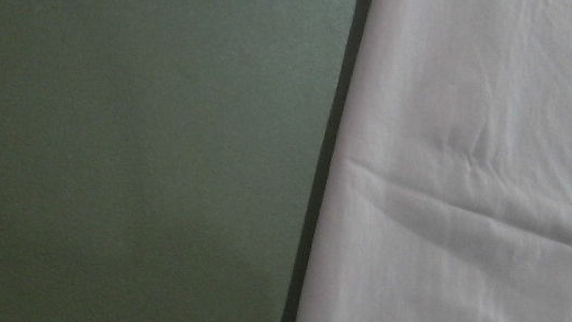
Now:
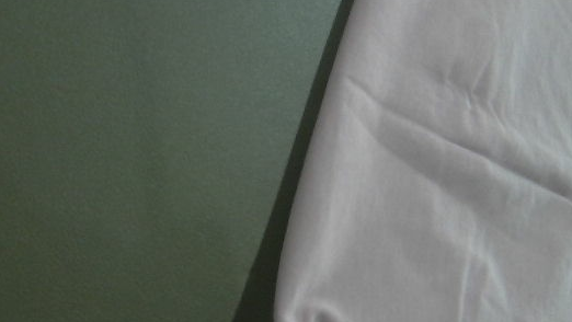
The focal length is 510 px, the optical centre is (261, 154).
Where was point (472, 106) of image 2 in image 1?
[472, 169]
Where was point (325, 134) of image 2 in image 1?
[333, 215]
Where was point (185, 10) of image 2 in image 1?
[191, 112]
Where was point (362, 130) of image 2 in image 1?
[367, 207]
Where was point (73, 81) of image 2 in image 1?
[89, 195]
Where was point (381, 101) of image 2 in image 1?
[385, 175]
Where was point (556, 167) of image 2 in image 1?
[558, 217]
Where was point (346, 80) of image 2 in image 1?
[348, 162]
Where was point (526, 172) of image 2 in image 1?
[529, 226]
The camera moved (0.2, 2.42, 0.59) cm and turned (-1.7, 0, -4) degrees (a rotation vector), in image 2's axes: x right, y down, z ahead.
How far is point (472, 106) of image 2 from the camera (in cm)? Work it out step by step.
In image 1: (472, 169)
Lens distortion: small
With the camera's turn undone = (472, 169) rotated by (1.7, 0, 4) degrees = (471, 169)
Disparity in y = 169 − 106 = 63 px
Pixels from centre = 169 − 154 = 15 px
Depth = (focal length × move down − pixels from centre × move ahead) / disparity = (510 × 2.42 − 15 × 0.59) / 63 = (1234.2 − 8.85) / 63 = 1225.35 / 63 = 19.4 cm
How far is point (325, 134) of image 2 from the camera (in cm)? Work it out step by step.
In image 1: (333, 215)
Lens distortion: small
With the camera's turn undone = (333, 215) rotated by (1.7, 0, 4) degrees = (329, 205)
Disparity in y = 205 − 134 = 71 px
Pixels from centre = 205 − 154 = 51 px
Depth = (focal length × move down − pixels from centre × move ahead) / disparity = (510 × 2.42 − 51 × 0.59) / 71 = (1234.2 − 30.09) / 71 = 1204.11 / 71 = 17.0 cm
